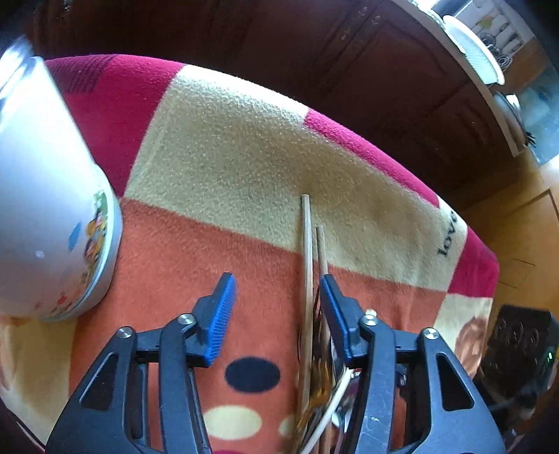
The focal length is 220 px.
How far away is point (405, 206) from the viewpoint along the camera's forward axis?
16.0 centimetres

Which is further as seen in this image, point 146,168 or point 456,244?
point 456,244

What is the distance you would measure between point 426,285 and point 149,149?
27.2 cm

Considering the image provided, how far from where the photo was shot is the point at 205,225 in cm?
13.0

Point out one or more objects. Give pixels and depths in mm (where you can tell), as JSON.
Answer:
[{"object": "white jar", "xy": [45, 209]}, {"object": "patterned blanket", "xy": [226, 157], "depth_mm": 126}]

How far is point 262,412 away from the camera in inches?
4.16

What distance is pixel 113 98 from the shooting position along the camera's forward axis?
9.6 centimetres

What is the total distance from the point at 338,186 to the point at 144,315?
6.00 inches

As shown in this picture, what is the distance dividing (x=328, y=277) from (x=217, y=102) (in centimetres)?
12.4

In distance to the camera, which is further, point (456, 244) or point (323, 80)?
point (323, 80)

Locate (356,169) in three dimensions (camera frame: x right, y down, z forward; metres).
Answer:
(0.057, -0.043, 0.144)

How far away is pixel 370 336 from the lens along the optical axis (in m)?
0.072

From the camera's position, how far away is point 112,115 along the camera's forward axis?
10.0 cm

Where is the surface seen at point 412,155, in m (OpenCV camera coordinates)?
(0.607, -0.331, 0.788)

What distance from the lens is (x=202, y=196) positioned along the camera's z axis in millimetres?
128

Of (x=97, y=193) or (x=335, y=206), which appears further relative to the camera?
(x=335, y=206)

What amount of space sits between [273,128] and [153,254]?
0.354 ft

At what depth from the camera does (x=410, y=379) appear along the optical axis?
6.1 cm
